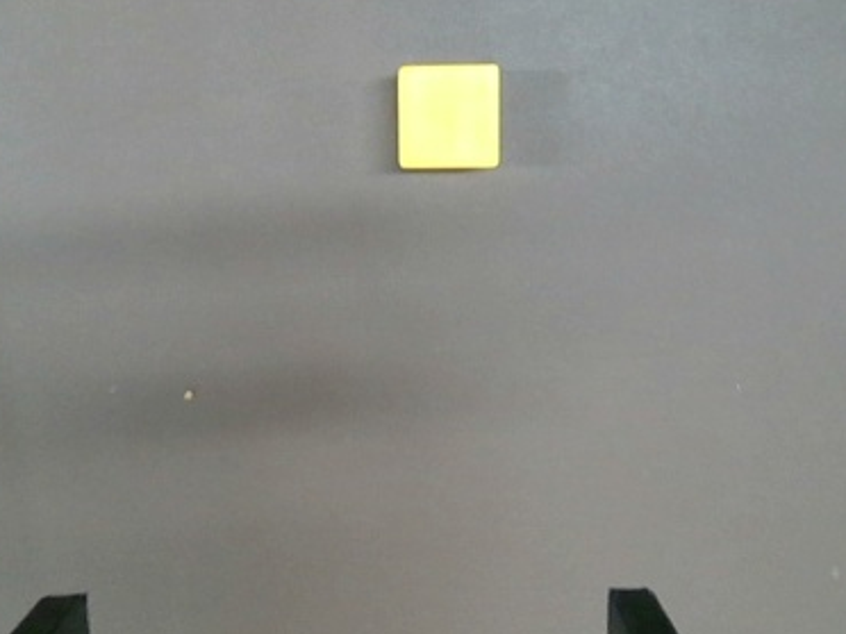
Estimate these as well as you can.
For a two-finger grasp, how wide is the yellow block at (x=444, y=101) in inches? 1.9
